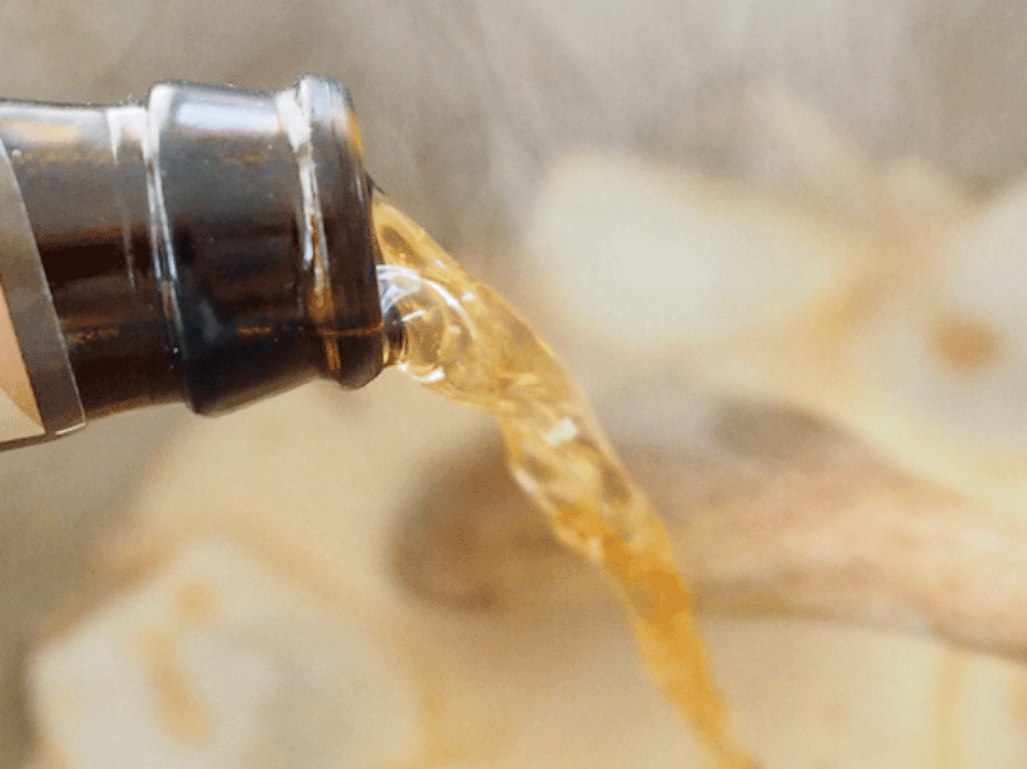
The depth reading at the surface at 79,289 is 24 cm.
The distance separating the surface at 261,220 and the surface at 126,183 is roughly 1 cm.
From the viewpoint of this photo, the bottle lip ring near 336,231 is 24 cm away.
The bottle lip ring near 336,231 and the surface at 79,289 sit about 2 cm from each other.
